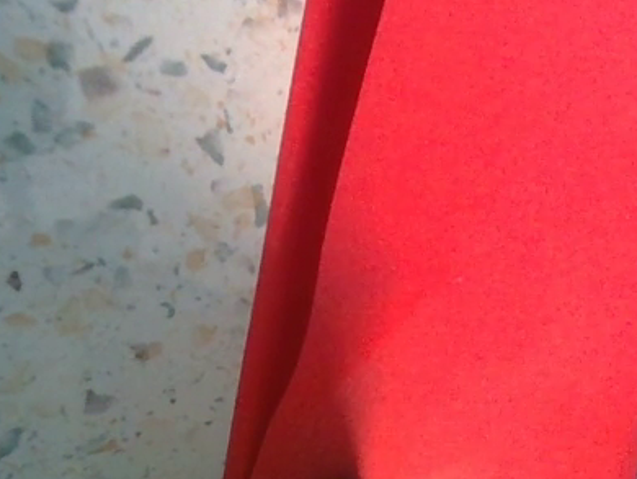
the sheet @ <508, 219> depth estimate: 9.2 centimetres
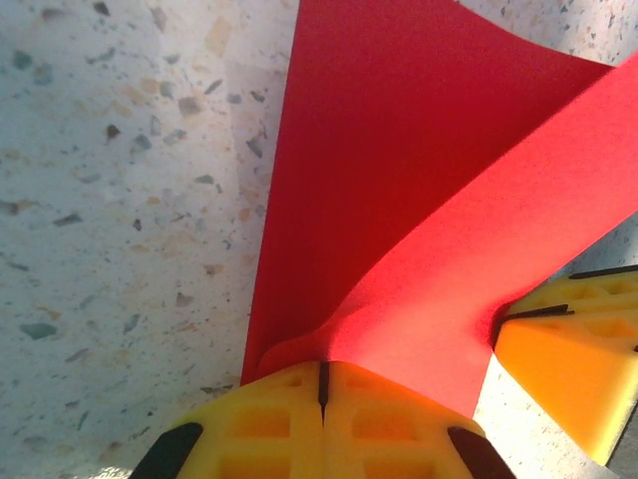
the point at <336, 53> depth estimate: 6.9 centimetres
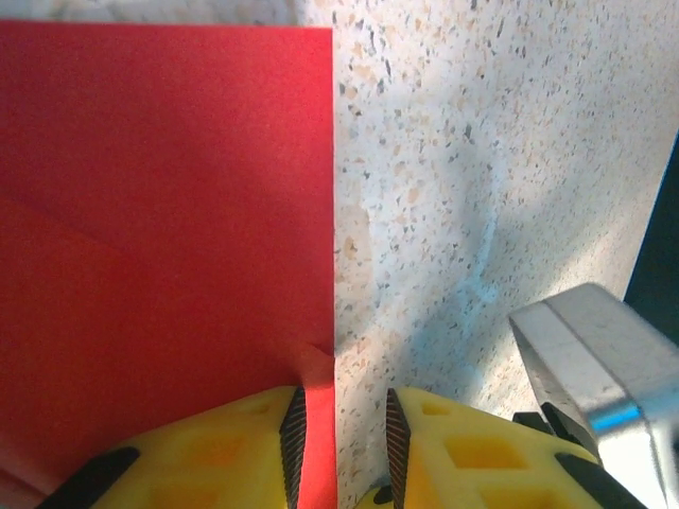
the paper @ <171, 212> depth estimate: 5.9 centimetres
